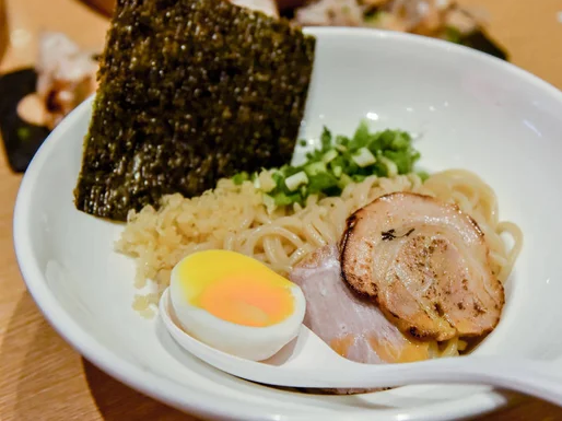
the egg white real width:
4 cm
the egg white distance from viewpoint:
30 cm
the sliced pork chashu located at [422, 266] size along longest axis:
7 cm
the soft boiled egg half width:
4 cm
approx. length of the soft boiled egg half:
5 cm
